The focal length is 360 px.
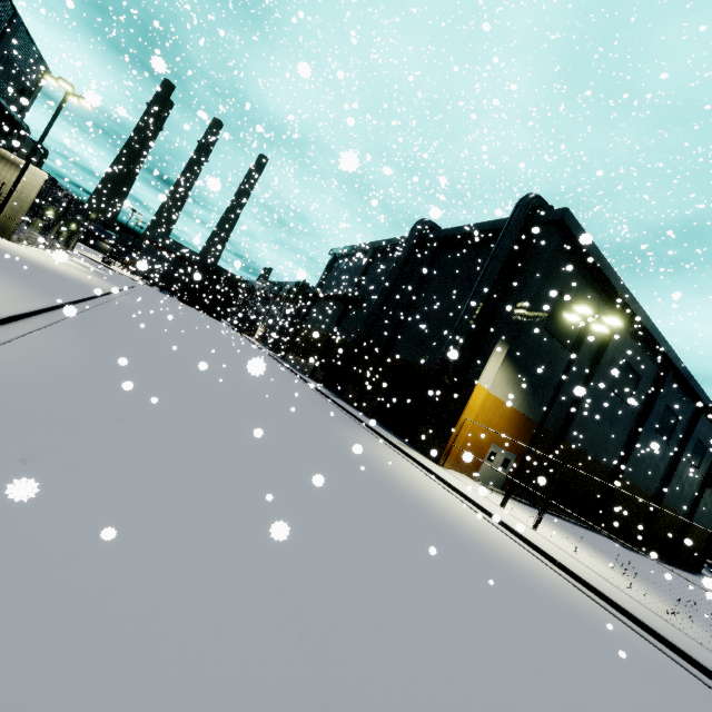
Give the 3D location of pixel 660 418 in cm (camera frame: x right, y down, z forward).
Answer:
(2756, 569, 3225)

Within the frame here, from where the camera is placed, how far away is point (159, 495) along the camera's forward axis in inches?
181

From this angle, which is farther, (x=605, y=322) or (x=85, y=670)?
(x=605, y=322)

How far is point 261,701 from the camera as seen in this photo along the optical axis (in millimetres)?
2688

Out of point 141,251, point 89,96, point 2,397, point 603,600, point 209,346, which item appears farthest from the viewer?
point 141,251

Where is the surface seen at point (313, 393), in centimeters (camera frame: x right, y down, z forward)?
(-315, 274, 2616)

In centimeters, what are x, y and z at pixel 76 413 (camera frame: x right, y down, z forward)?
(-440, 90, 560)

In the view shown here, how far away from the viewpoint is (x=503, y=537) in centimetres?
1177

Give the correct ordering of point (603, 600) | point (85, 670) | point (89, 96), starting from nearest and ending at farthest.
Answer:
point (85, 670) < point (89, 96) < point (603, 600)

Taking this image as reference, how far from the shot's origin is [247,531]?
189 inches

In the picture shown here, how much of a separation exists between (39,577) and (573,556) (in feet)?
51.7

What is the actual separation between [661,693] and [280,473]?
311 inches

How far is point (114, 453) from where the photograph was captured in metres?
5.03

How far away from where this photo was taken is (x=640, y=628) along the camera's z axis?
9.20 meters

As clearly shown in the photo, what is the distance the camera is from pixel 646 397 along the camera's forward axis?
30.0 m

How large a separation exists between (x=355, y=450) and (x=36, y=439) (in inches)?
169

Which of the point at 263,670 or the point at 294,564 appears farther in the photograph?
the point at 294,564

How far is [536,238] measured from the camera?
2056cm

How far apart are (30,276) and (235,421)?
11224 mm

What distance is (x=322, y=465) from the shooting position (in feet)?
31.1

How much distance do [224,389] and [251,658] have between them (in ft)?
33.9

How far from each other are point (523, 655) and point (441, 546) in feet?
9.29

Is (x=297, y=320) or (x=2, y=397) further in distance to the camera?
(x=297, y=320)
